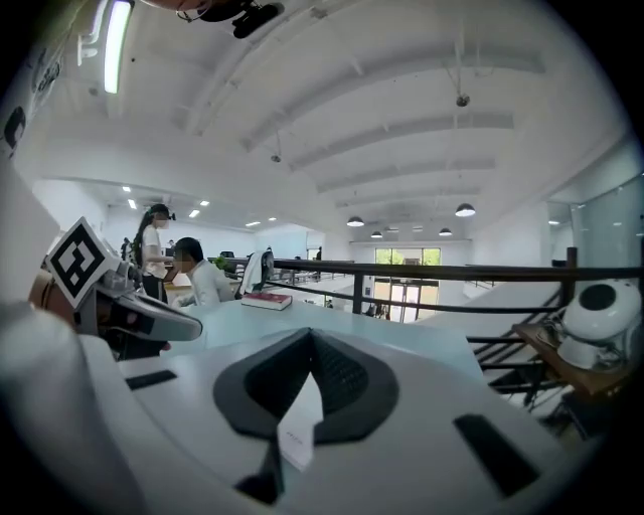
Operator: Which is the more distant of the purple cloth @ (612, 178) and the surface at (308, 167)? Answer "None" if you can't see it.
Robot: None
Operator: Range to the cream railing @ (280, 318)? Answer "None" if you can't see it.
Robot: None
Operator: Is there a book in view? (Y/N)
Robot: Y
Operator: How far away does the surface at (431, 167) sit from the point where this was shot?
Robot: 3.42 m
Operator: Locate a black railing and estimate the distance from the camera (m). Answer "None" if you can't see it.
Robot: (453, 273), 0.64 m
